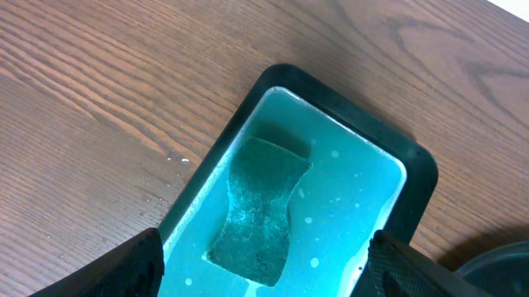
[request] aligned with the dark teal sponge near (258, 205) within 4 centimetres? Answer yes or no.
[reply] no
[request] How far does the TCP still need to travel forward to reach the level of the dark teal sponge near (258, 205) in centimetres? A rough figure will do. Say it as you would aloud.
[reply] eleven centimetres
